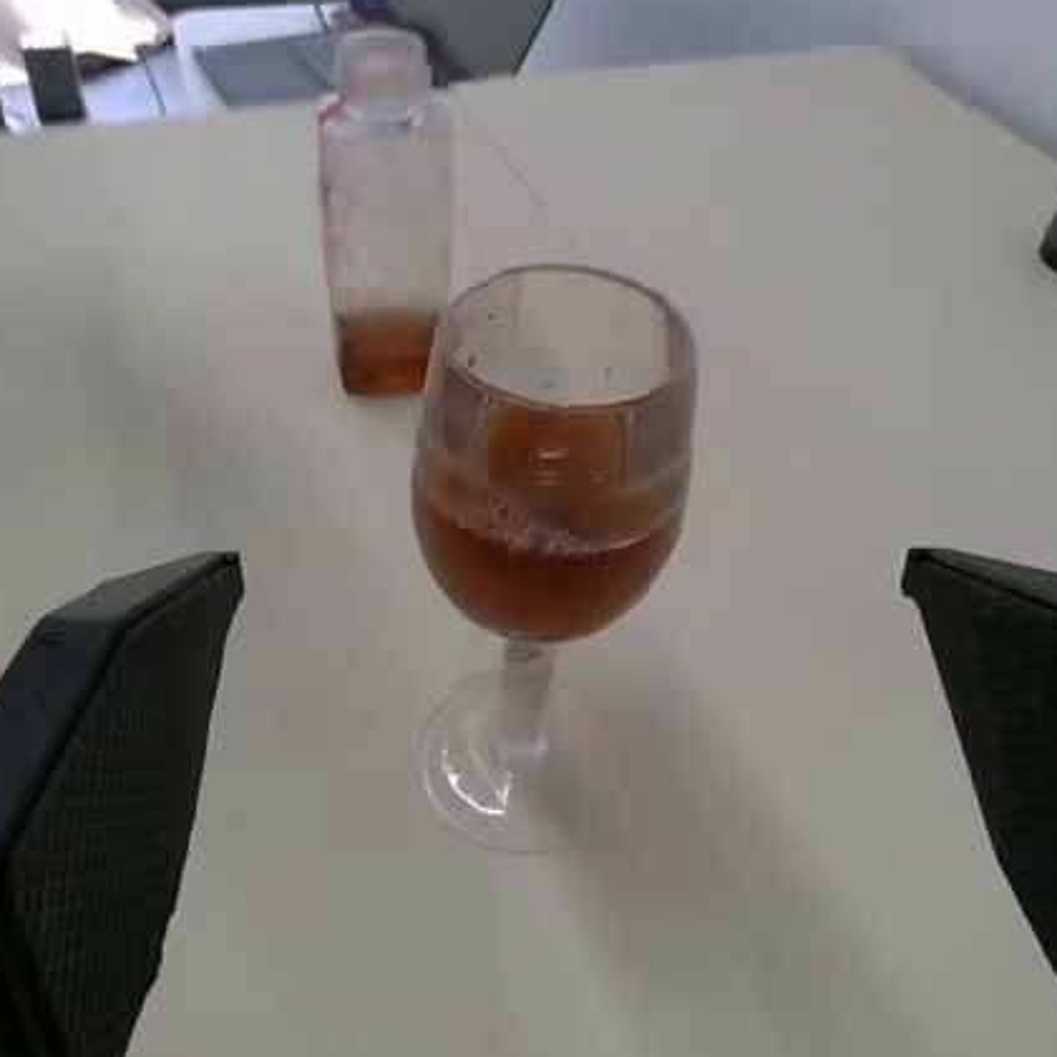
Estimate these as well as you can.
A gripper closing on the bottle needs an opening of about 54 mm.
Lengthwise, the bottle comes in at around 159 mm.
